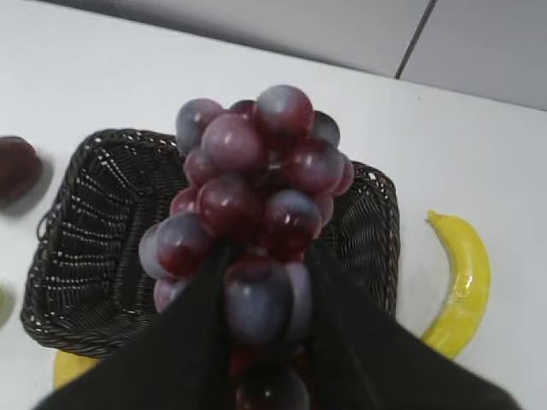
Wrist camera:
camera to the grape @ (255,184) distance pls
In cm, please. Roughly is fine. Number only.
11
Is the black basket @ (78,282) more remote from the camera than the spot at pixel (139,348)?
yes
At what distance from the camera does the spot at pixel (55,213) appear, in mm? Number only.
362
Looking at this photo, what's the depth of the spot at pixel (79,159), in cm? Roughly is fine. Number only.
38
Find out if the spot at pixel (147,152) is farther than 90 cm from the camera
no
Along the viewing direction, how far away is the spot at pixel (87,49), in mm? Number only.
522
